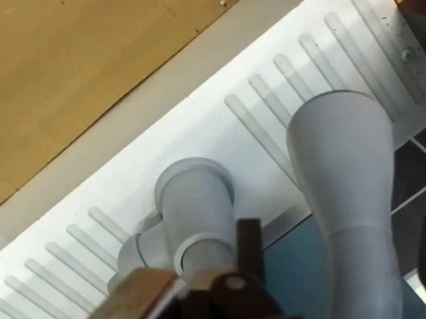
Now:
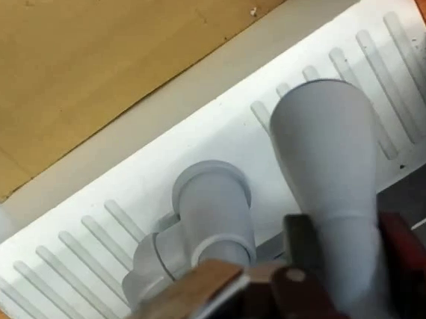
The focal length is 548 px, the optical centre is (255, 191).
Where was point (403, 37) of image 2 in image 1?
[373, 16]
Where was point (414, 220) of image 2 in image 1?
[400, 200]
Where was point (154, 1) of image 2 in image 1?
[120, 0]
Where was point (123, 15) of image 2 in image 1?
[90, 17]
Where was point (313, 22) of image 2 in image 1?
[280, 8]
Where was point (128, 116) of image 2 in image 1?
[106, 119]
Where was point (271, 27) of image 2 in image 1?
[241, 16]
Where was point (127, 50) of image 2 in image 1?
[98, 52]
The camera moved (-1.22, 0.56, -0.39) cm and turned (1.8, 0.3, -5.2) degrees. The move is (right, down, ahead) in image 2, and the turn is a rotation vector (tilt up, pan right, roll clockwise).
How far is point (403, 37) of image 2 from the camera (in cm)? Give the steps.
Match in image 1: (373, 16)
Lens distortion: small
Corrected for the turn = (373, 16) rotated by (-1.8, -0.3, 5.2) degrees = (383, 46)
Parallax in x = 383 - 403 = -20 px
Pixels from centre = 383 - 255 = 128 px
Depth = (focal length · move right - pixels from centre · move ahead) / parallax = (548 · (-1.22) - 128 · (-0.39)) / (-20) = (-668.56 - (-49.92)) / (-20) = -618.64 / (-20) = 30.9 cm
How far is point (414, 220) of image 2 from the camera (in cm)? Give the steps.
Match in image 1: (400, 200)
Lens distortion: small
Corrected for the turn = (400, 200) rotated by (-1.8, -0.3, 5.2) degrees = (395, 230)
Parallax in x = 395 - 414 = -19 px
Pixels from centre = 395 - 255 = 140 px
Depth = (focal length · move right - pixels from centre · move ahead) / parallax = (548 · (-1.22) - 140 · (-0.39)) / (-19) = (-668.56 - (-54.6)) / (-19) = -613.96 / (-19) = 32.3 cm
